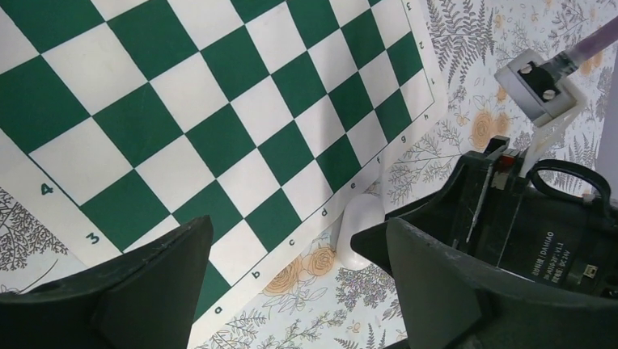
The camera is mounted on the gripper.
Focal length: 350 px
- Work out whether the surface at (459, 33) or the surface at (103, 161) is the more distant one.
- the surface at (459, 33)
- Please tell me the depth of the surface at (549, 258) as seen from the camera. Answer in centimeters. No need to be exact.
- 20 cm
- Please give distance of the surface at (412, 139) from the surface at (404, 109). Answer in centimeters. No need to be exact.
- 3 cm
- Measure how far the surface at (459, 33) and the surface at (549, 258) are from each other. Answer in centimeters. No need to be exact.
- 25 cm
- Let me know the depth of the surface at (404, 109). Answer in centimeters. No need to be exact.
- 33 cm
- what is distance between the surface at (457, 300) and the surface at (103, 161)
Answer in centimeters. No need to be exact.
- 20 cm
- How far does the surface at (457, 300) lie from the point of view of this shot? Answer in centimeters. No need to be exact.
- 8 cm
